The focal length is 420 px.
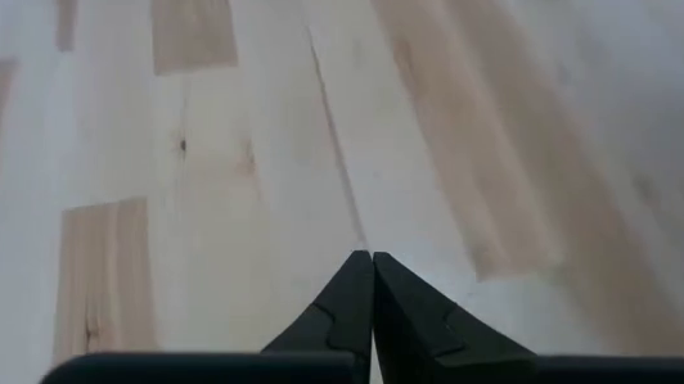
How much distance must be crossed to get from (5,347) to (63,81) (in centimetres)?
13.6

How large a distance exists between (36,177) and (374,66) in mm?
182

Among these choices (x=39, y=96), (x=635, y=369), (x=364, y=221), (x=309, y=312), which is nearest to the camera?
(x=635, y=369)

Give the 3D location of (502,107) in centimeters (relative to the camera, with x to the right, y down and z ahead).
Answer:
(8.8, -4.6, 23.2)

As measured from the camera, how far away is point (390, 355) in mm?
81

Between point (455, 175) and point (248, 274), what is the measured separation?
111 mm

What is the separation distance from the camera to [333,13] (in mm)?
257

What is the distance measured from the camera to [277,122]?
0.218 metres

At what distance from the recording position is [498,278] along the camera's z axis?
18.7 centimetres

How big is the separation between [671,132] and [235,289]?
0.243 m

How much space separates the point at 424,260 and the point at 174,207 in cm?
11.8

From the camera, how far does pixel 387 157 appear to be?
0.213 meters

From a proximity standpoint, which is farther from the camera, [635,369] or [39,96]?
[39,96]

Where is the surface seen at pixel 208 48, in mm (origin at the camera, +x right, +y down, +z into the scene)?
(-76, -82, 238)

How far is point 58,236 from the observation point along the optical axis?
0.599 feet

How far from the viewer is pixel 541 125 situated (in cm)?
22.8

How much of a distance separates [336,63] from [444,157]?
0.269 feet

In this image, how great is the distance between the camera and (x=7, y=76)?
0.724 ft

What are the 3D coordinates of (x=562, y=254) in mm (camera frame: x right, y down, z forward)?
(102, 29, 194)

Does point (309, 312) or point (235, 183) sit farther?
point (235, 183)

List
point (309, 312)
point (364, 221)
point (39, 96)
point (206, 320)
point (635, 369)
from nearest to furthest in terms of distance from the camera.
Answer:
point (635, 369)
point (309, 312)
point (206, 320)
point (364, 221)
point (39, 96)

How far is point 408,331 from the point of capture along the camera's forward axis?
0.224ft

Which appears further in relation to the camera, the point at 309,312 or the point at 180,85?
the point at 180,85
